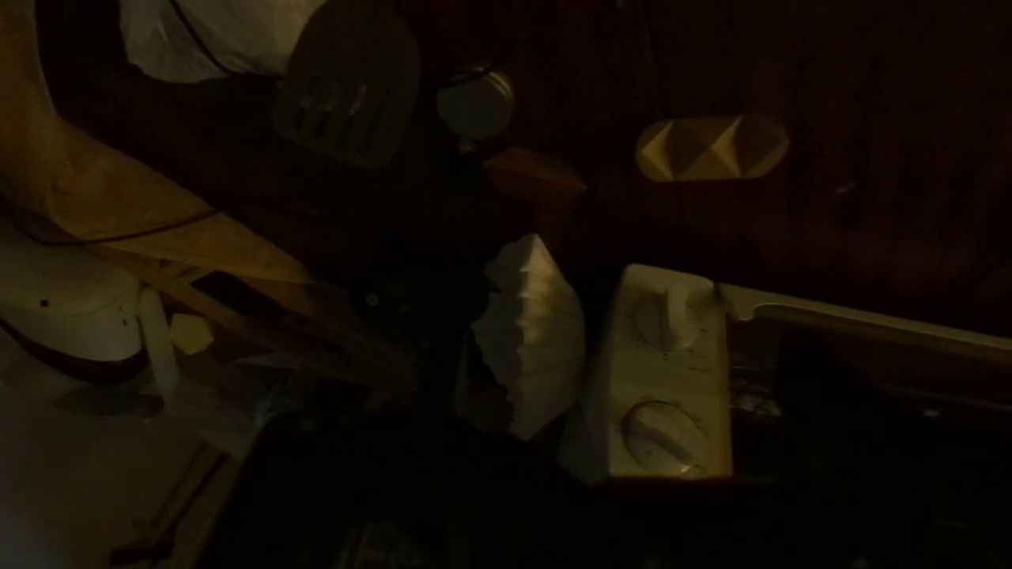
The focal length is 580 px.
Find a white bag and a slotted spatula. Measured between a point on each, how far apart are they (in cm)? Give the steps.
White bag: pixel (222, 40), depth ≈ 29.5 cm
Slotted spatula: pixel (348, 87), depth ≈ 31.0 cm
Offset across the image ≈ 6.3 cm
Depth offset = 31.0 - 29.5 = 1.5 cm
Straight-line distance = √(offset across the image² + depth offset²) = √(6.3² + 1.5²) = 6.5 cm
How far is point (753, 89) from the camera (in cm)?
29.0
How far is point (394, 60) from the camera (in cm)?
30.5
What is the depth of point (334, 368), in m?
0.58
